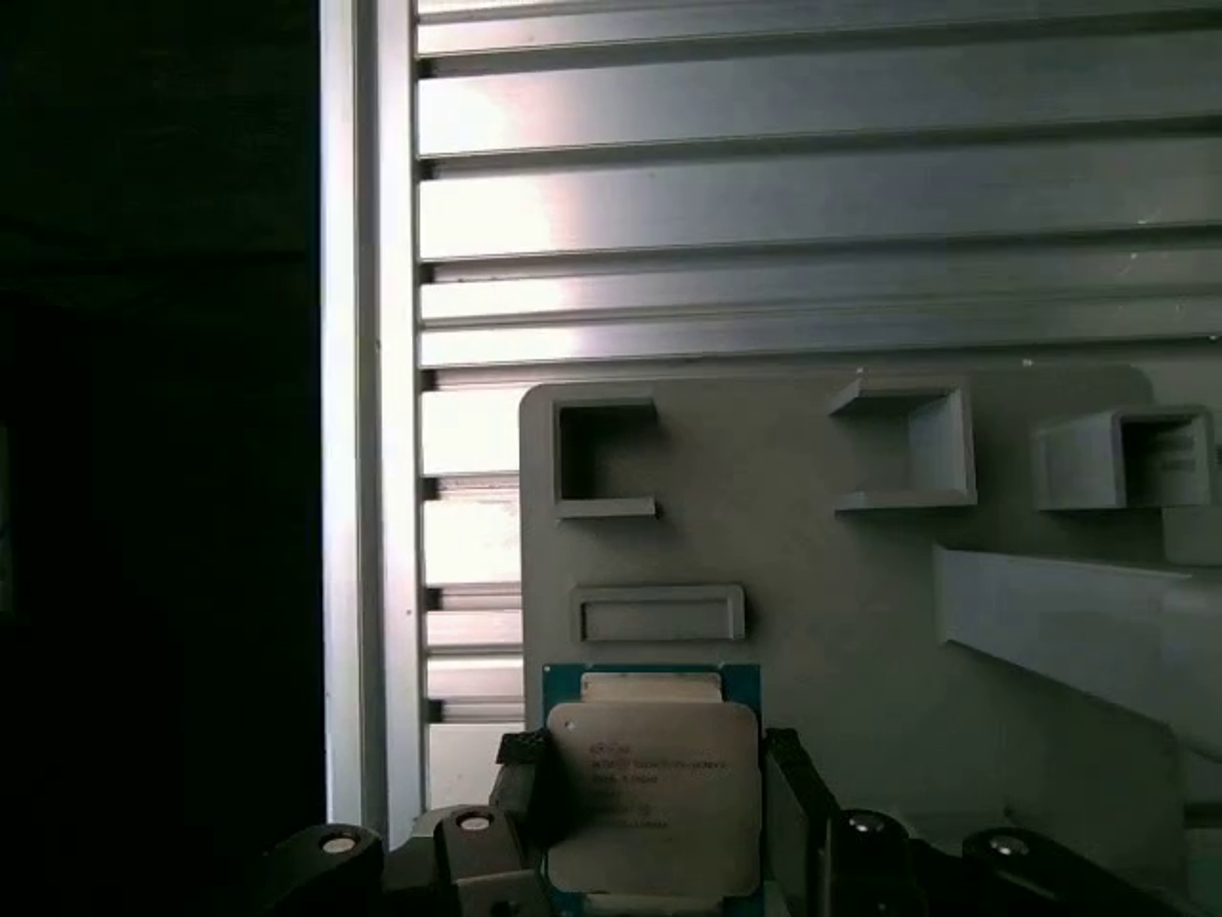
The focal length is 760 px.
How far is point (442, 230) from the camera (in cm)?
28.3
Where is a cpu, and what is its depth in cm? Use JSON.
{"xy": [653, 799], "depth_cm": 14.9}
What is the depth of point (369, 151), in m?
0.286
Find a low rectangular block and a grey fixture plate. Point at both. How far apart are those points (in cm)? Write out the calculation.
Low rectangular block: pixel (659, 612), depth ≈ 25.2 cm
Grey fixture plate: pixel (821, 595), depth ≈ 25.8 cm
Offset across the image ≈ 5.6 cm
Depth offset = 25.8 - 25.2 = 0.6 cm
Distance = √(offset across the image² + depth offset²) = √(5.6² + 0.6²) = 5.6 cm
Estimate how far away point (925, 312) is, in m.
0.270
